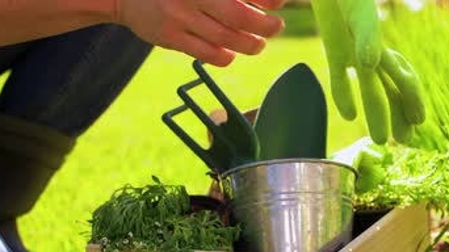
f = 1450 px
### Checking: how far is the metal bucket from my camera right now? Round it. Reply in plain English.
137 cm, roughly.

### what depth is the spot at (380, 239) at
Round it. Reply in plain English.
About 141 cm from the camera.

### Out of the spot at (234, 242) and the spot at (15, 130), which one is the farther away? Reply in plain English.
The spot at (15, 130), by depth.

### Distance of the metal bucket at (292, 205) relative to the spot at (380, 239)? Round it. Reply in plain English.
Close to 10 cm.

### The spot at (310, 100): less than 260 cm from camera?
yes

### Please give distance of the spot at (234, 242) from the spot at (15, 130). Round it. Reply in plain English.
About 46 cm apart.

